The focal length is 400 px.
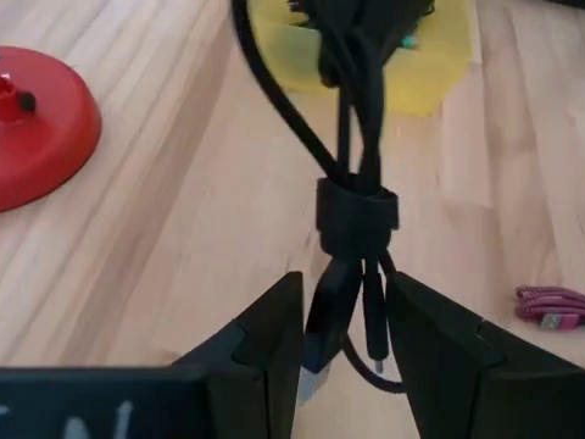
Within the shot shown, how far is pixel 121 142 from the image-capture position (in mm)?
319

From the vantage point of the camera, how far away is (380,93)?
0.09 metres

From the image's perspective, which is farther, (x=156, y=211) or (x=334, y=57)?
(x=156, y=211)

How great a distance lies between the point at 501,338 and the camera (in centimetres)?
6.6

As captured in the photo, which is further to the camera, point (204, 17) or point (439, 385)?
point (204, 17)

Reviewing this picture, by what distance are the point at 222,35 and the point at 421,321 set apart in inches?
15.48

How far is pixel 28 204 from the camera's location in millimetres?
283

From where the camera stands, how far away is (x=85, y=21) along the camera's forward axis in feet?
1.29

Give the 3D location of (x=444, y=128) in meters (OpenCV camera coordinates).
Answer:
(0.141, -0.084, 0.360)

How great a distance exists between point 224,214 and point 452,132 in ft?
0.73

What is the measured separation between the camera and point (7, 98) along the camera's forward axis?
0.889 ft

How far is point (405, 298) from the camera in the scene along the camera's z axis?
3.43 inches

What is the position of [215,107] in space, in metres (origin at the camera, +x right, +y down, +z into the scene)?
(-0.067, -0.097, 0.347)

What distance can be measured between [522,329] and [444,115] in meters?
0.20

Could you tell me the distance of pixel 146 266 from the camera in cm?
26.7

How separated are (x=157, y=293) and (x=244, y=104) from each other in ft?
0.60

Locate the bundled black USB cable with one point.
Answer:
(352, 183)
